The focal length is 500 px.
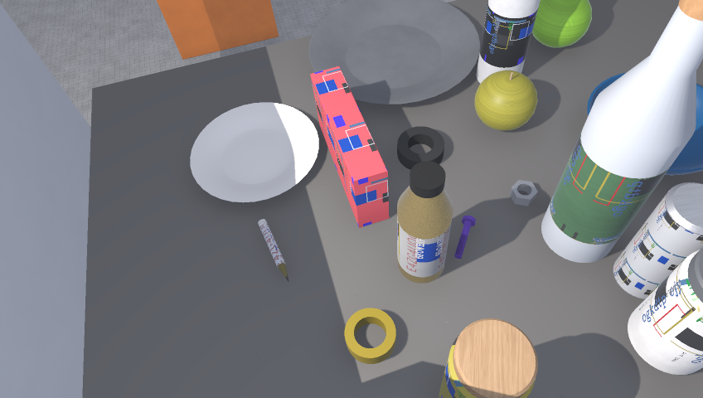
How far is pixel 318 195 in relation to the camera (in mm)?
615

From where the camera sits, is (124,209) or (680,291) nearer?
(680,291)

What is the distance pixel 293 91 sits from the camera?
0.723 meters

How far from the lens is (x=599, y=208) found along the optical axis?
459 mm

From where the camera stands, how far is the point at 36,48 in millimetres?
1916

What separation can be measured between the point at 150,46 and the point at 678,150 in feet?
6.107

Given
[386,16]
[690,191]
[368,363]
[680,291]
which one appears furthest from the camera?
[386,16]

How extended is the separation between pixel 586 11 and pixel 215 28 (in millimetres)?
1367

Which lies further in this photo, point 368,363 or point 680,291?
point 368,363

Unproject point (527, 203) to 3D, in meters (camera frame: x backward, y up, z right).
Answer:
(-0.580, -0.005, 0.202)

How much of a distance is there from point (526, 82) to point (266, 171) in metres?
0.336

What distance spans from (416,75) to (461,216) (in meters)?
0.239

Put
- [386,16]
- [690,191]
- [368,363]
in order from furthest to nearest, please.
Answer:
[386,16]
[368,363]
[690,191]

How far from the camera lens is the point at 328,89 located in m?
0.587

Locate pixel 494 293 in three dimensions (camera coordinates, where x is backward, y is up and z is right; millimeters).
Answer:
(-526, -99, 149)

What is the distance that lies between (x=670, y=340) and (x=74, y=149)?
77.2cm

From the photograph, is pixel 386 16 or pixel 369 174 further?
pixel 386 16

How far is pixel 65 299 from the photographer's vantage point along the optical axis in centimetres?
60.3

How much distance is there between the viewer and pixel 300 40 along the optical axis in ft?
2.583

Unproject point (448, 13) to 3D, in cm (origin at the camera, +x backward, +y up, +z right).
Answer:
(-76.4, 28.1, 14.8)

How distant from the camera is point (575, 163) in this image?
456 millimetres

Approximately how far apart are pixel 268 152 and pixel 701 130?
0.533 m

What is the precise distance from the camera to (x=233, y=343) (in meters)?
0.517
